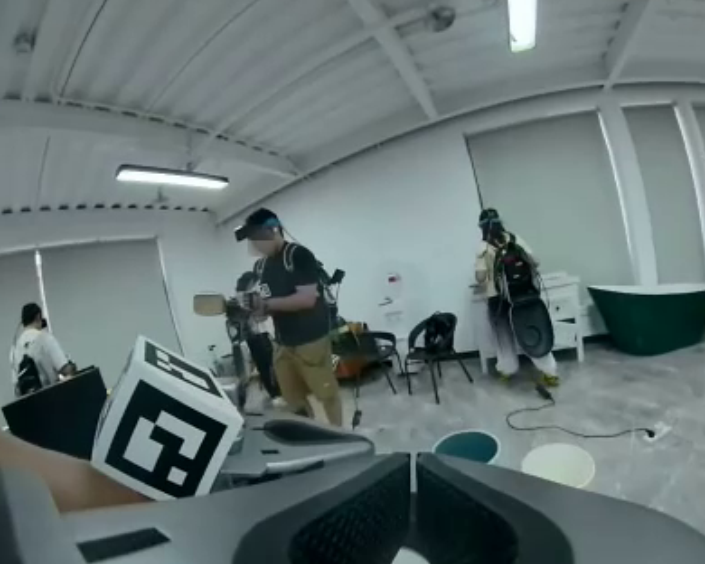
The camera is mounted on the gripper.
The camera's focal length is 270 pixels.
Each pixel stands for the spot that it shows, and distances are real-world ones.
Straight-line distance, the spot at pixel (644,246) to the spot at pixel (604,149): 1.14 m.
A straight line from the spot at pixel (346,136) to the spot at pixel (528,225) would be 2.31 m long.
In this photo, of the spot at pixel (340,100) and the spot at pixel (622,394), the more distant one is the spot at pixel (340,100).
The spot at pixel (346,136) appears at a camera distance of 3.15 m.
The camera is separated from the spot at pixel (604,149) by 2.01 m.
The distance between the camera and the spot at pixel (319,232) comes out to 3.63 m.
